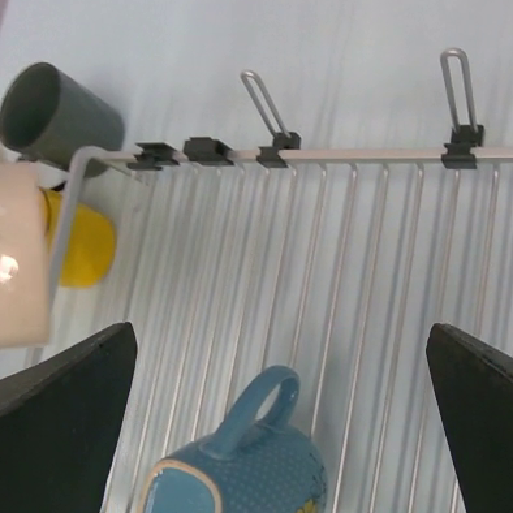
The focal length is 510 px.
**So, the blue mug at <233, 499> or the dark cup, which would you say is farther from the gripper's fingertips?**
dark cup

**Judging by the picture, is the yellow mug at <91, 245> right of the gripper or left of it?**
left

**If a person carried the blue mug at <233, 499> to the yellow mug at <91, 245>, would they be moving it farther from the camera or closer to the camera?**
farther

